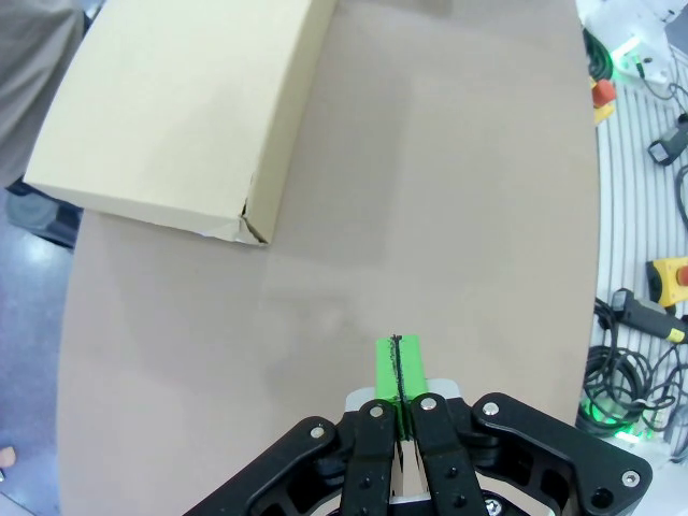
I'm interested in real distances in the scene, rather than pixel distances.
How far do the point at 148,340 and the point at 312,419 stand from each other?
323mm

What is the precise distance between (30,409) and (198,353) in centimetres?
151.0

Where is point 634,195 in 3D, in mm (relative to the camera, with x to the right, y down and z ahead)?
(479, -139, 529)

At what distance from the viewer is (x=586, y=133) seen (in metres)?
0.41

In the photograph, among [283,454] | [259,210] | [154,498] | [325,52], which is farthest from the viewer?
[325,52]

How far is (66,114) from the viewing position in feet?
0.82

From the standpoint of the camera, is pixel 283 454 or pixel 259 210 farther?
pixel 259 210

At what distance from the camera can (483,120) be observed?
40.0cm

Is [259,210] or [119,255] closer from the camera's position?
[259,210]

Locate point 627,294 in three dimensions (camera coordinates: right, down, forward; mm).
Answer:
(414, 26, 485)

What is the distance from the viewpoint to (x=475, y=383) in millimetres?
375

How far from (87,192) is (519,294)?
0.42 metres

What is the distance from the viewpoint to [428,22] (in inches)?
16.21

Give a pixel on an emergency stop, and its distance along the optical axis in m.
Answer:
(672, 280), 0.467 m

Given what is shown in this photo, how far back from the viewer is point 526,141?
0.40 metres

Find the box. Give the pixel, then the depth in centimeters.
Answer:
[177, 108], 25.9 centimeters

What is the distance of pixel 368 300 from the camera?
377 millimetres

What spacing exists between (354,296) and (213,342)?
0.15 metres

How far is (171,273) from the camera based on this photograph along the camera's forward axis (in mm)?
367
